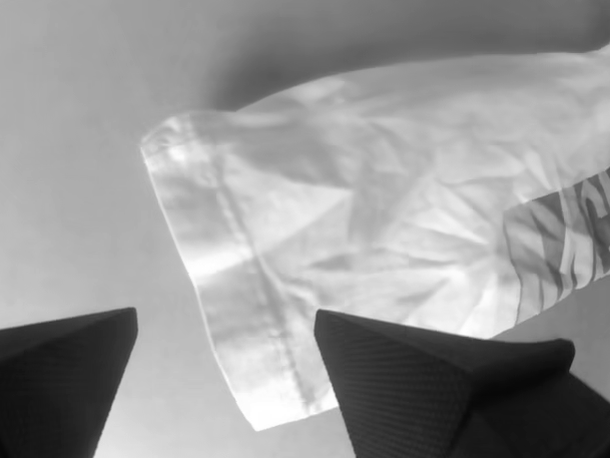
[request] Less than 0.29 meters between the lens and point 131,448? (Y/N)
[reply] Y
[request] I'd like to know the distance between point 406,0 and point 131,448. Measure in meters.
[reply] 0.374 meters
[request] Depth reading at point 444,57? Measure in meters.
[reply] 0.210 meters
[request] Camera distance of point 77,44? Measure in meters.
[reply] 0.198 meters
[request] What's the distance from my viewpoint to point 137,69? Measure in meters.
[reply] 0.198 meters
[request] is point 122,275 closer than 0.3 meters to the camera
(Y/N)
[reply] Y
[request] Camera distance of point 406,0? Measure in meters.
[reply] 0.215 meters
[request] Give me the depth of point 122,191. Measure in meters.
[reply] 0.189 meters
